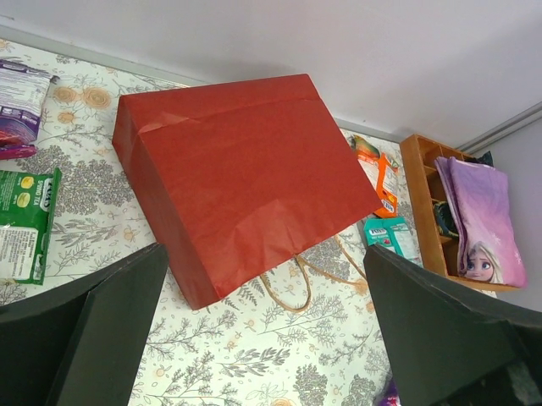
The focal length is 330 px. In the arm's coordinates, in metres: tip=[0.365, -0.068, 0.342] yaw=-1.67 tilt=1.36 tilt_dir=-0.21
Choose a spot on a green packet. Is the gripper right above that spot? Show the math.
Green packet: pixel (27, 194)
Where the gripper would land: (146, 324)
Gap right in the picture: about -0.160 m
Gap up in the picture: about 0.132 m
Picture right, in the arm's axes = (cos(yaw), sin(yaw)) = (cos(-1.67), sin(-1.67)) = (-0.099, -0.995)
Picture up, in the arm's axes = (-sin(yaw), cos(yaw)) = (0.995, -0.099)
Move = gap right * picture right + gap up * picture up = -0.160 * (-0.099, -0.995) + 0.132 * (0.995, -0.099) = (0.147, 0.146) m
New position = tip + move = (0.365, -0.068) + (0.147, 0.146) = (0.512, 0.078) m
Length of the move = sqrt(0.147^2 + 0.146^2) = 0.207 m
Lined up (within 0.02 m)? 0.207 >= 0.02, so no
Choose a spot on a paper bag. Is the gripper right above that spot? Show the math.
Paper bag: pixel (246, 175)
Where the gripper would land: (146, 324)
Gap right in the picture: about 0.072 m
Gap up in the picture: about 0.168 m
Picture right, in the arm's axes = (cos(yaw), sin(yaw)) = (cos(-1.67), sin(-1.67)) = (-0.099, -0.995)
Picture up, in the arm's axes = (-sin(yaw), cos(yaw)) = (0.995, -0.099)
Move = gap right * picture right + gap up * picture up = 0.072 * (-0.099, -0.995) + 0.168 * (0.995, -0.099) = (0.160, -0.088) m
New position = tip + move = (0.365, -0.068) + (0.160, -0.088) = (0.525, -0.156) m
Length of the move = sqrt(0.160^2 + (-0.088)^2) = 0.183 m
Lined up (within 0.02 m)? 0.183 >= 0.02, so no
